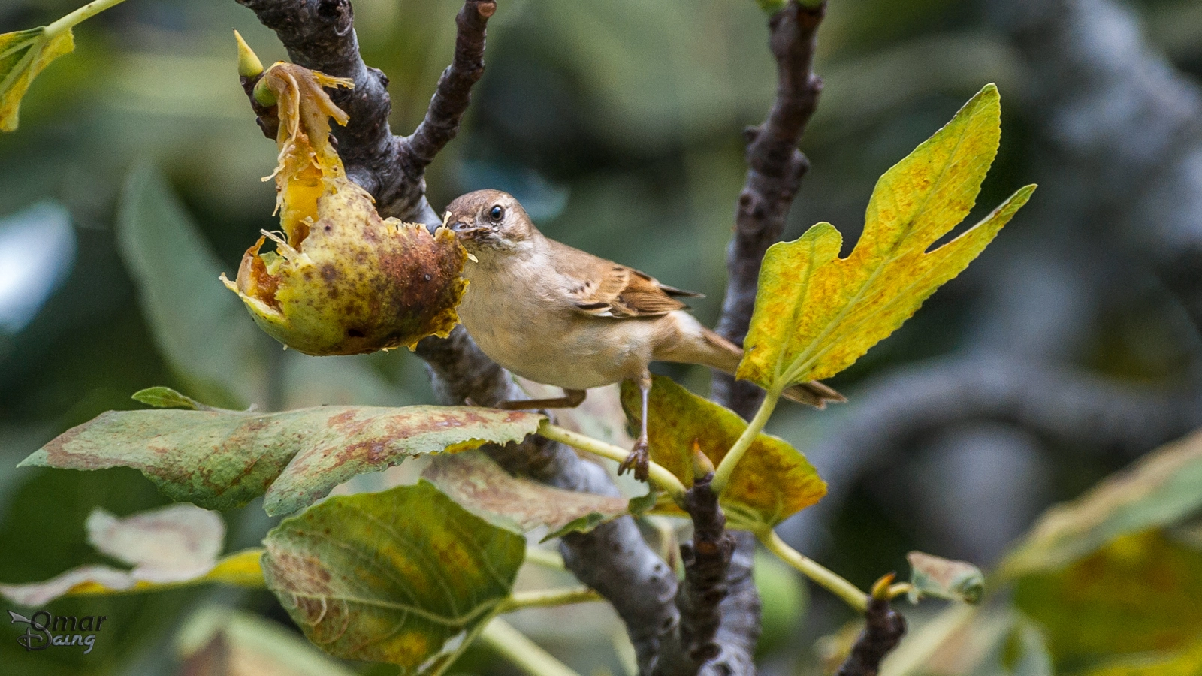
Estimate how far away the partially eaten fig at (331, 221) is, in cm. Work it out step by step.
Endpoints: (343, 78), (343, 355)
Actual size ≈ 7.2 cm
Apparent size = 355 − 78 = 277 px
Focal length ≈ 18660 px
Depth = focal length × actual size ÷ apparent size = 18660 × 7.2 ÷ 277 = 485.0 cm
